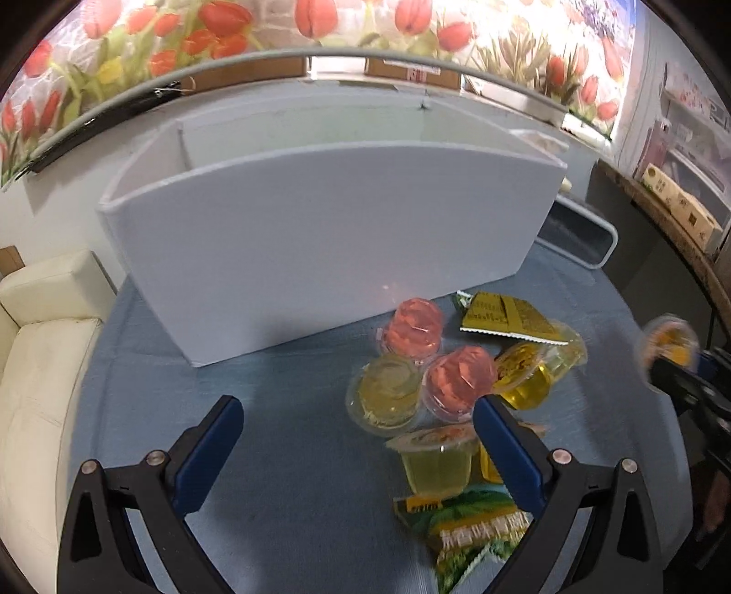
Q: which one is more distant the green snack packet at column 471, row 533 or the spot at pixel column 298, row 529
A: The spot at pixel column 298, row 529, it's more distant.
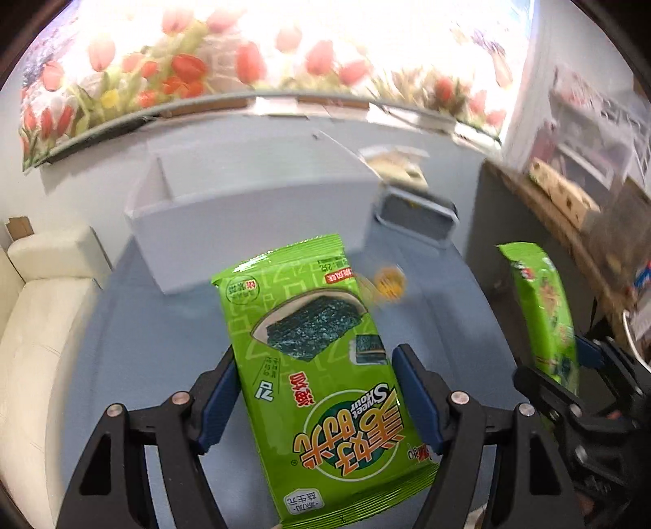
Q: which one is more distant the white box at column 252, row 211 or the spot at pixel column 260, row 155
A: The spot at pixel column 260, row 155, it's more distant.
